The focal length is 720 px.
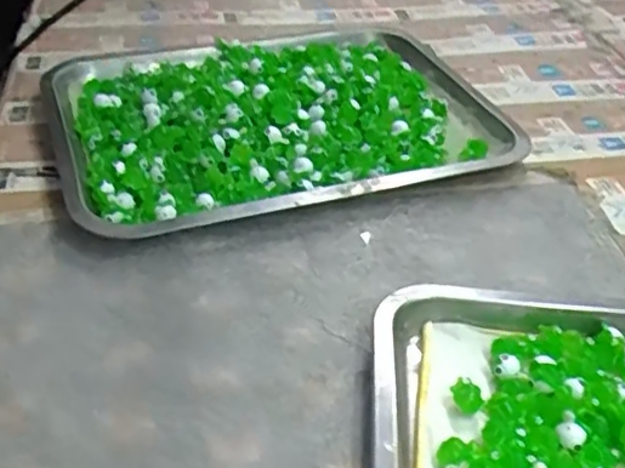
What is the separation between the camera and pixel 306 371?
1.302 ft

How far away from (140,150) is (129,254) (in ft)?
0.341

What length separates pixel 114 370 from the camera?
1.308 feet

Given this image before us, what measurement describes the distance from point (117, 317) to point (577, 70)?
0.510 m

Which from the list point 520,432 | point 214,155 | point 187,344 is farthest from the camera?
point 214,155

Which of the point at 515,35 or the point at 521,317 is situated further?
the point at 515,35

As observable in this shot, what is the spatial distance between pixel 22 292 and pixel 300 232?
0.180 meters

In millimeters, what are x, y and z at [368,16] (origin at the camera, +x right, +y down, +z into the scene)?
(61, -238, 790)

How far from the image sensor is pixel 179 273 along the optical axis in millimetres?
452

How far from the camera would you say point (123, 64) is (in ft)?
2.159

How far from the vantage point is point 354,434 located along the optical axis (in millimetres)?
371

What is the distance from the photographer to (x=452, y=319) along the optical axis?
425 millimetres

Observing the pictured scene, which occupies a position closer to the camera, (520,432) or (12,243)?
(520,432)

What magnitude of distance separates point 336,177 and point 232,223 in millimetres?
89

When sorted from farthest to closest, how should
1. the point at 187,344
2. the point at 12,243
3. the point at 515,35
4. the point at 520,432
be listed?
the point at 515,35 → the point at 12,243 → the point at 187,344 → the point at 520,432

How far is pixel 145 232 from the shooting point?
45.6 cm

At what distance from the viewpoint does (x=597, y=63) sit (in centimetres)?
71.5

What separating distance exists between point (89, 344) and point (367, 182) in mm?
217

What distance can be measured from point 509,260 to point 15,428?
1.018ft

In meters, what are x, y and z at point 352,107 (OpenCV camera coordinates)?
(0.032, -0.102, 0.582)

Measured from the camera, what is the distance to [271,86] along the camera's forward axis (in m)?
0.597

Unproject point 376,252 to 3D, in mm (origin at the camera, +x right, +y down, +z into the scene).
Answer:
(43, 12, 480)

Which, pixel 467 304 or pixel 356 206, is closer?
pixel 467 304
